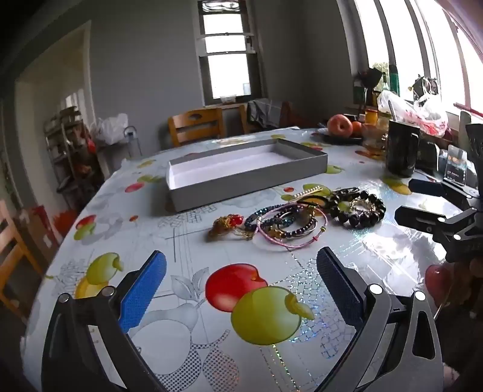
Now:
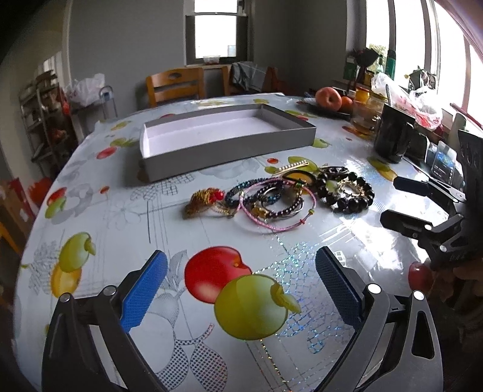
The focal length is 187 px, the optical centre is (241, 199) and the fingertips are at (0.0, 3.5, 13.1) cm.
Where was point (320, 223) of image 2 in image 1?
[333, 239]
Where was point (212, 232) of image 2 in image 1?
[232, 252]
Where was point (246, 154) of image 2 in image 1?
[264, 184]
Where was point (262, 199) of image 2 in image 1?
[278, 222]
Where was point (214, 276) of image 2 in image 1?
[232, 288]
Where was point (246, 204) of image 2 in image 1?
[264, 228]
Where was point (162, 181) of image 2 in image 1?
[187, 211]
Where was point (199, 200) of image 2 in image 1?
[220, 224]
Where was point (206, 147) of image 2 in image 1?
[226, 179]
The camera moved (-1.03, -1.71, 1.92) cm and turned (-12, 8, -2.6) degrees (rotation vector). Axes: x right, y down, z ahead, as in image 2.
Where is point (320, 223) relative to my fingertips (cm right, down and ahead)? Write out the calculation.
In image 1: (333, 239)
Lens distortion: too large to triangulate
Depth by eye ≈ 18.1 cm
Right of the camera ≈ 8.2 cm
Down from the camera ≈ 2.5 cm
Offset = (right, down, depth) - fingertips = (8.2, 2.5, 18.1) - (0.0, 3.5, 13.1) = (8.2, -1.0, 5.0) cm
Between the fingers? no
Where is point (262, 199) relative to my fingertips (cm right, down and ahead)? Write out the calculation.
In image 1: (278, 222)
Lens distortion: small
Without the rotation = (278, 222) rotated by (12, -8, 2.6) degrees = (251, 184)
Parallax in y = 184 - 199 = -15 px
Pixels from centre = 184 - 199 = -15 px
Depth = (focal length × move down - pixels from centre × move ahead) / parallax = (187 × (-1.71) - (-15) × 1.92) / (-15) = (-319.77 - (-28.8)) / (-15) = -290.97 / (-15) = 19.4 cm
Right of the camera = (x - centre x) × depth / focal length = (262 - 241) × 19.4 / 187 = 2.2 cm
Down from the camera = (y - centre y) × depth / focal length = (199 - 199) × 19.4 / 187 = 0.0 cm
Offset = (right, down, depth) - fingertips = (2.2, 0.0, 19.4) - (0.0, 3.5, 13.1) = (2.2, -3.5, 6.3) cm
Between the fingers? no
